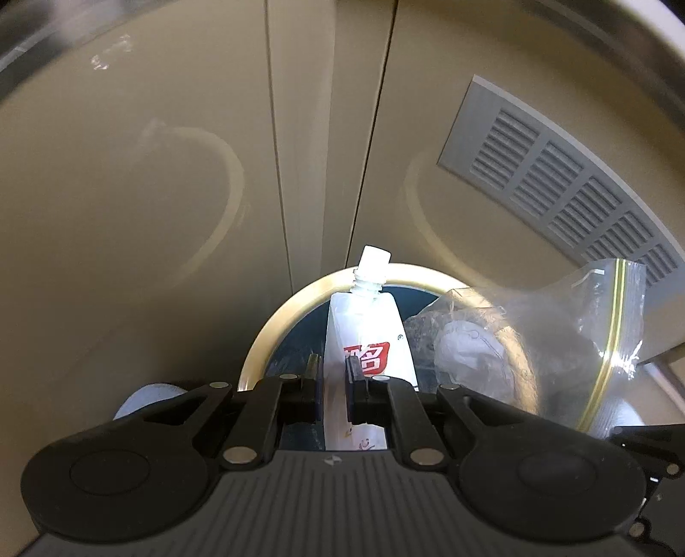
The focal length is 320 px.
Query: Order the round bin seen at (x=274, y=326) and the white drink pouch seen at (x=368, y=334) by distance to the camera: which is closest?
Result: Looks like the white drink pouch.
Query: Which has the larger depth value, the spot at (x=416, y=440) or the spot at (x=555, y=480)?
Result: It's the spot at (x=416, y=440).
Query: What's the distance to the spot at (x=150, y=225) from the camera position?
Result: It's roughly 16.4 cm from the lens.
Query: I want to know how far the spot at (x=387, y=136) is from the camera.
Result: Depth: 24.5 cm.
